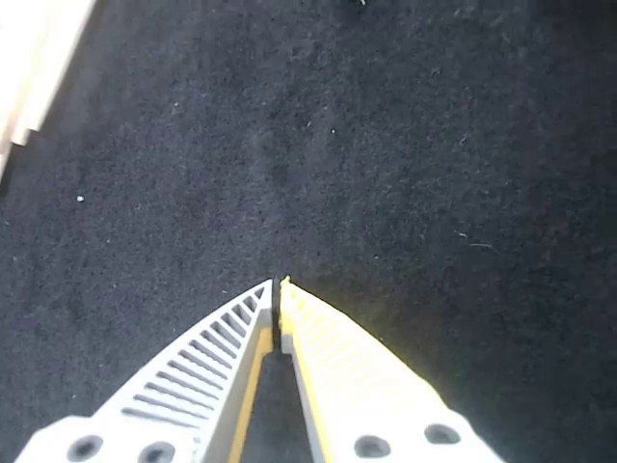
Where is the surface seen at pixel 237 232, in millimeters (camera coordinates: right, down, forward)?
(-20, 2, 143)

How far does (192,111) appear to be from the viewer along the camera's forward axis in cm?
14.9

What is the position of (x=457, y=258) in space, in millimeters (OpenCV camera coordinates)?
(48, 10, 133)

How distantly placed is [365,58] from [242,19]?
4.4 cm

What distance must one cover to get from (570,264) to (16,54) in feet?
0.642

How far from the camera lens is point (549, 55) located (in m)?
0.135

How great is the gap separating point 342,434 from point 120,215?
0.109m

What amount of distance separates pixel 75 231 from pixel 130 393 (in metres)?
0.085

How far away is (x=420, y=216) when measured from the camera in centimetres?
13.6

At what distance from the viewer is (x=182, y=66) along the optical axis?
0.495ft

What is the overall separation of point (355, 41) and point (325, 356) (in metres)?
0.101

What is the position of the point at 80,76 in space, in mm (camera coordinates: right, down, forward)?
(-77, -53, 156)

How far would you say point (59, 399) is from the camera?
148 millimetres

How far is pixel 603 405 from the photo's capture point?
126 millimetres

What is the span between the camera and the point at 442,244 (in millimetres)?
134

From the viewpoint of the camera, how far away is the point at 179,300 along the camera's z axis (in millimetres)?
144

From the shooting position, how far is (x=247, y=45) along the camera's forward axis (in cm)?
14.8

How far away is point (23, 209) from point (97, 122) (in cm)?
4.1
